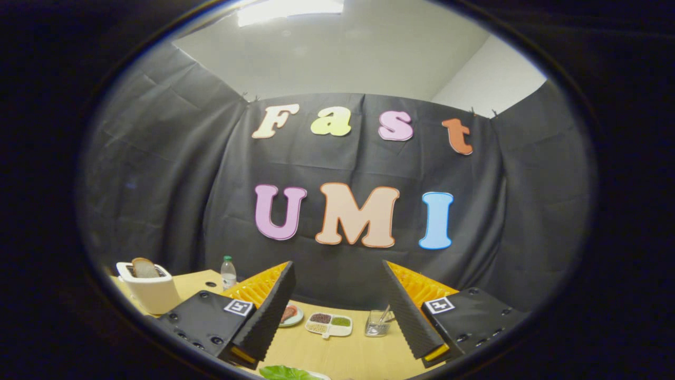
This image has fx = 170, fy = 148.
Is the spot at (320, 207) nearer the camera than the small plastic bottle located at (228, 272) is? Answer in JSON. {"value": false}
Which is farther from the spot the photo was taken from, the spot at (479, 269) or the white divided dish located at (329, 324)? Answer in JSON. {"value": "spot at (479, 269)"}
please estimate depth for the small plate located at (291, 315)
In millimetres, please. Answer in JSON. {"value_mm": 474}
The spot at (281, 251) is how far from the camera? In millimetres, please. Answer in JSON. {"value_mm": 768}
